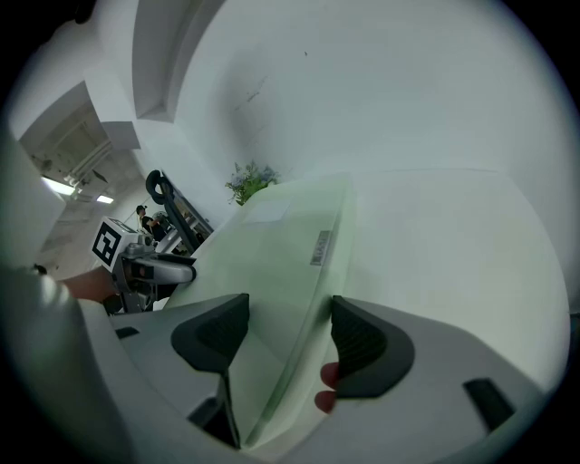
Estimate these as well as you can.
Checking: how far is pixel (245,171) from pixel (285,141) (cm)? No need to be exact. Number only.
16
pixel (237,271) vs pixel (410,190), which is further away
pixel (410,190)
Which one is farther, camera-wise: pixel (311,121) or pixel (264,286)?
pixel (311,121)
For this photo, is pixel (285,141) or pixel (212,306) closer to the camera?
pixel (212,306)
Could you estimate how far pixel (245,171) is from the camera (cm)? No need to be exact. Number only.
41
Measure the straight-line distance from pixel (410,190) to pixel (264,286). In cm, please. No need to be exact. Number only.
27
